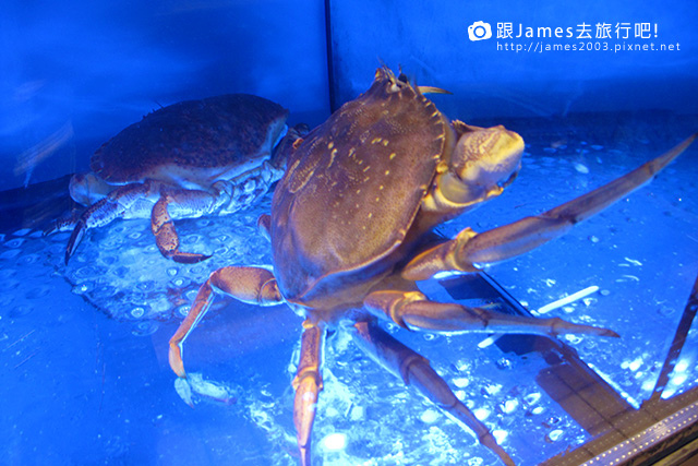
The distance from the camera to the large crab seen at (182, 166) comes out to 44 cm.
